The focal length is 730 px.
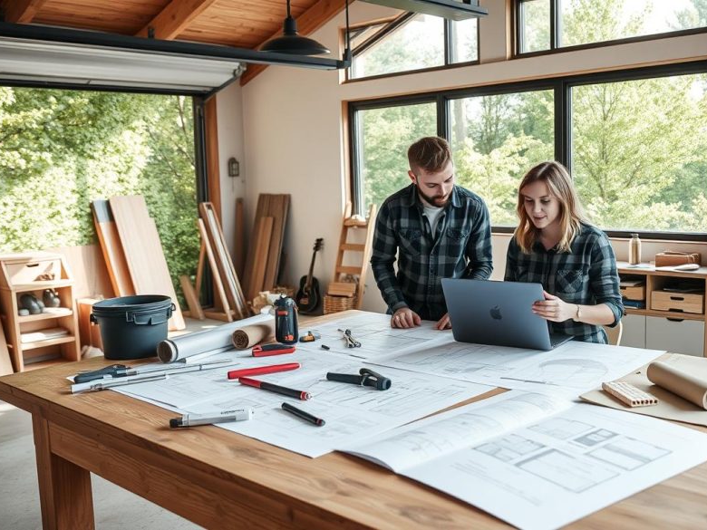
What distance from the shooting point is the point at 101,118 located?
22.9 feet

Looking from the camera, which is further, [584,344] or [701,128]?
[701,128]

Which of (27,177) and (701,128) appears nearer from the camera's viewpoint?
(701,128)

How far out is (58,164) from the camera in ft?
21.8

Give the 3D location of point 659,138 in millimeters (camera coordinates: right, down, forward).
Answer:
(2249, -933, 5253)

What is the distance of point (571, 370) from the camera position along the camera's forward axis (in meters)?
2.10

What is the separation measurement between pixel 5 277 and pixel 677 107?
5.12m

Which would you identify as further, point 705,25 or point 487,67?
point 487,67

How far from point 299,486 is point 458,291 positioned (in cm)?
120

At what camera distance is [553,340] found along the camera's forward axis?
249cm

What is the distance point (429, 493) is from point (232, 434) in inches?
22.4

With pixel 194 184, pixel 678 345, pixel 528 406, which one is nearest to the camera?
pixel 528 406

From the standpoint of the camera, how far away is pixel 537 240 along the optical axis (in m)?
2.78

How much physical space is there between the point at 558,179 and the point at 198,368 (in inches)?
56.1

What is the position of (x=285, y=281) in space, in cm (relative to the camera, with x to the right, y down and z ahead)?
(-74, 18, 802)

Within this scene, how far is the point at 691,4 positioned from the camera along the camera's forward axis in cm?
498

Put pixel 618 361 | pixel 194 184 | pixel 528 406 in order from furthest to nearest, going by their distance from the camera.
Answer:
1. pixel 194 184
2. pixel 618 361
3. pixel 528 406

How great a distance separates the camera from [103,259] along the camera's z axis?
22.8ft

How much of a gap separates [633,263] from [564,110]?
1.36 metres

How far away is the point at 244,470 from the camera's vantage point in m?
1.52

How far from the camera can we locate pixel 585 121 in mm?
5618

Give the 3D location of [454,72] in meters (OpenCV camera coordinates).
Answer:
(0.87, -1.67, 6.27)

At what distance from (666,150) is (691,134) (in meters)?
0.20
